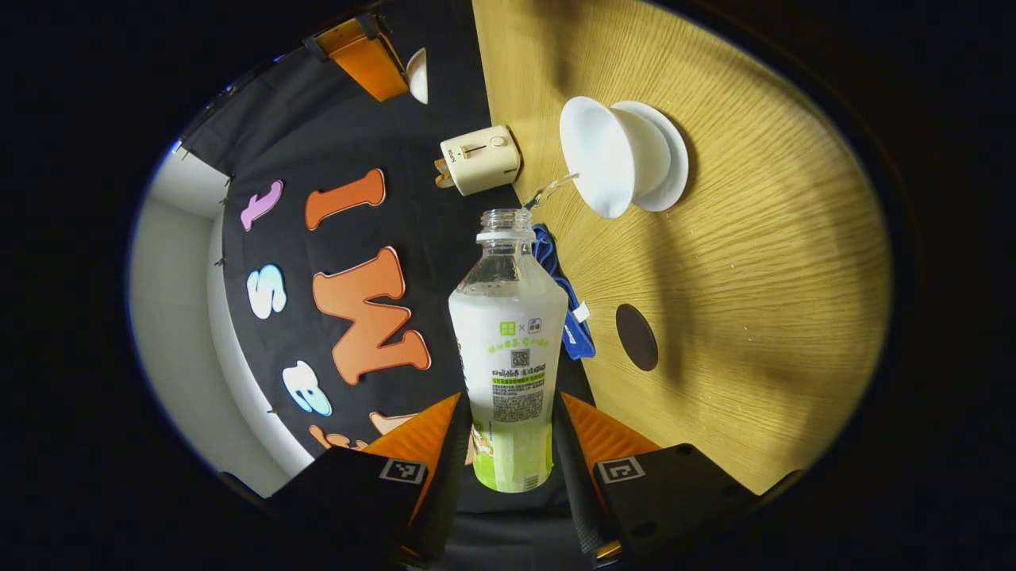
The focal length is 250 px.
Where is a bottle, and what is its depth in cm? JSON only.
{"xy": [506, 300], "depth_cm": 9.6}
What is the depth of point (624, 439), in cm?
8.3
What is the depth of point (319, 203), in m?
0.578
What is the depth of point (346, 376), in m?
0.587
